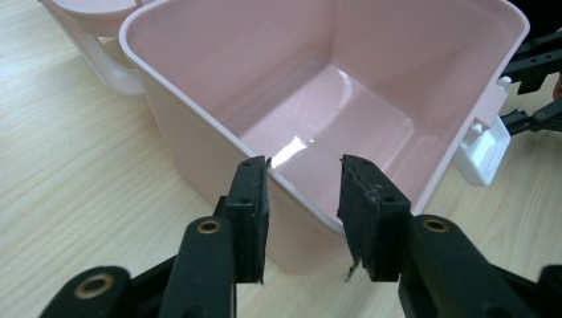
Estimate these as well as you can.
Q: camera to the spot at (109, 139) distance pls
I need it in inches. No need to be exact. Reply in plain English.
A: The distance from the camera to the spot at (109, 139) is 10 in.
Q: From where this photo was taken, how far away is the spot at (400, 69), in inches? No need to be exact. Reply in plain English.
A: Seen from the camera, the spot at (400, 69) lies at a depth of 11 in.
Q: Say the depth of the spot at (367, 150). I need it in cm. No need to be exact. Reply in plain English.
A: Looking through the camera, the spot at (367, 150) is about 27 cm away.
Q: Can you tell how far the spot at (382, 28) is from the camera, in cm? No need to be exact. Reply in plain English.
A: The spot at (382, 28) sits 26 cm from the camera.
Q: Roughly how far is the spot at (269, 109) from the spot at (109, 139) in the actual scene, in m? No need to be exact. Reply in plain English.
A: The straight-line distance between the spot at (269, 109) and the spot at (109, 139) is 0.14 m.
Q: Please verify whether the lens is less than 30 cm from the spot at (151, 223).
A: yes
